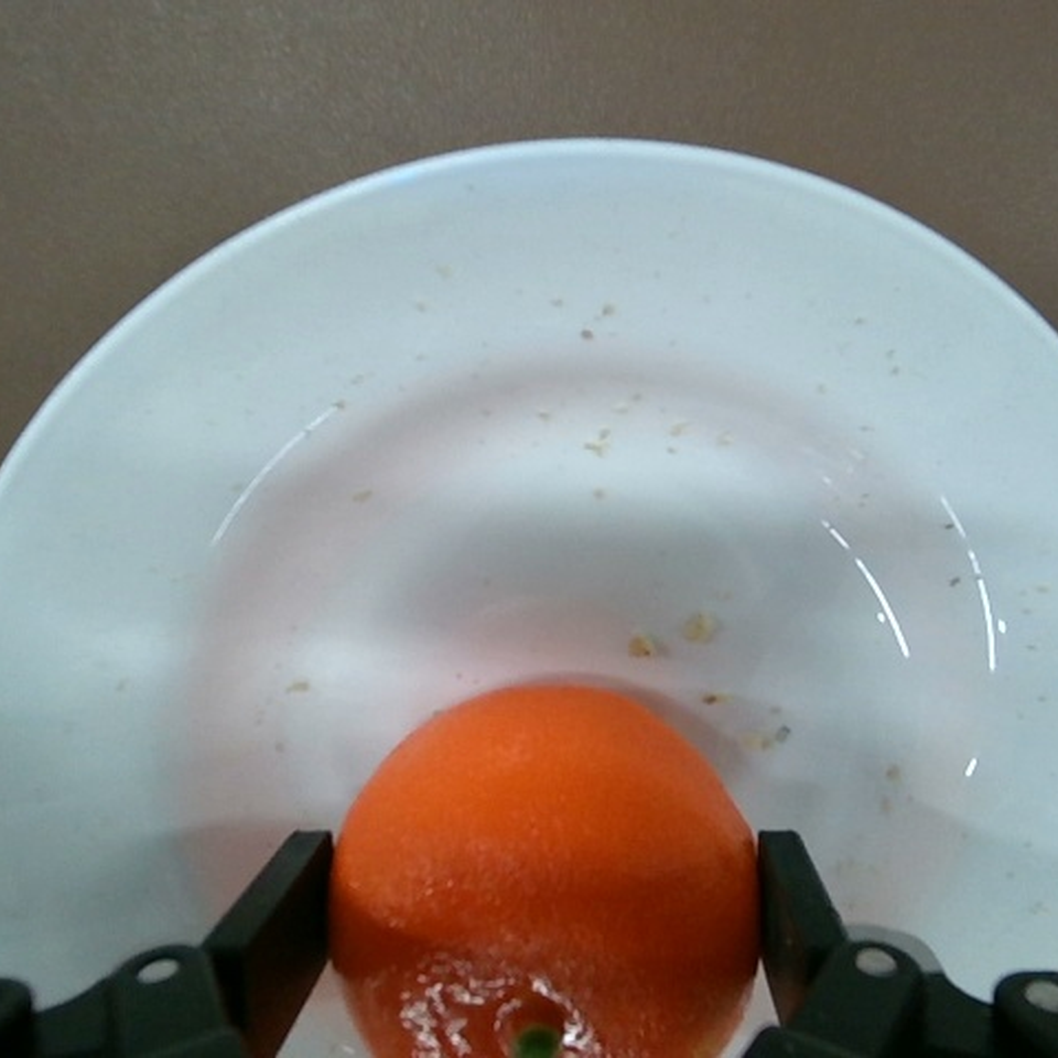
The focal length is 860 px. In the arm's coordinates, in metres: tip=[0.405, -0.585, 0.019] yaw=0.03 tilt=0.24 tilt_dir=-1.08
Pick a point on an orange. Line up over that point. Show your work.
Orange: pixel (538, 849)
Spot straight below the gripper: (546, 861)
Gap right in the image ~ -0.002 m
Gap up in the image ~ 0.024 m
Image right, in the arm's axes = (cos(yaw), sin(yaw)) = (cos(0.03), sin(0.03)) = (1.000, 0.030)
Image up, in the arm's axes = (-sin(yaw), cos(yaw)) = (-0.030, 1.000)
Move = gap right * image right + gap up * image up = -0.002 * (1.000, 0.030) + 0.024 * (-0.030, 1.000) = (-0.003, 0.024) m
Goal = tip + move = (0.405, -0.585) + (-0.003, 0.024) = (0.402, -0.561) m
Distance to move = sqrt((-0.003)**2 + 0.024**2) = 0.024 m
Lined up to begin with (within 0.02 m)? 0.024 >= 0.02, so no
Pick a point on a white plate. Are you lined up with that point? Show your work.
White plate: pixel (552, 378)
Spot straight below the gripper: (546, 861)
Gap right in the image ~ 0.006 m
Gap up in the image ~ 0.090 m
Image right, in the arm's axes = (cos(yaw), sin(yaw)) = (cos(0.03), sin(0.03)) = (1.000, 0.030)
Image up, in the arm's axes = (-sin(yaw), cos(yaw)) = (-0.030, 1.000)
Move = gap right * image right + gap up * image up = 0.006 * (1.000, 0.030) + 0.090 * (-0.030, 1.000) = (0.003, 0.090) m
Goal = tip + move = (0.405, -0.585) + (0.003, 0.090) = (0.408, -0.495) m
Distance to move = sqrt(0.003**2 + 0.090**2) = 0.090 m
Lined up (within 0.02 m)? 0.090 >= 0.02, so no
